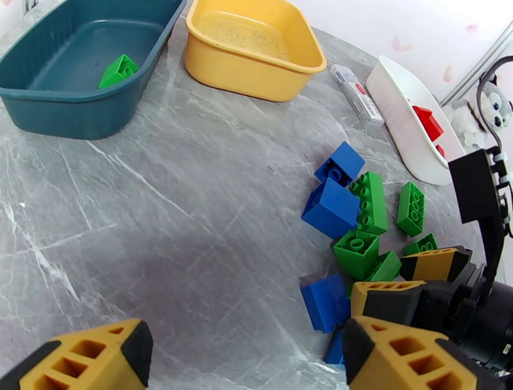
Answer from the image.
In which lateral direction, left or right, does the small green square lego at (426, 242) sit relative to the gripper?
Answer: Right!
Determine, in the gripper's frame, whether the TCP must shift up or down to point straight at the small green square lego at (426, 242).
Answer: It's down in the gripper's frame.
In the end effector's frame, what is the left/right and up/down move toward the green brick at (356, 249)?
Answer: Go 90 mm right and 51 mm down.
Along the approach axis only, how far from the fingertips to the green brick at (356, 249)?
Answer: The green brick at (356, 249) is 113 mm ahead.
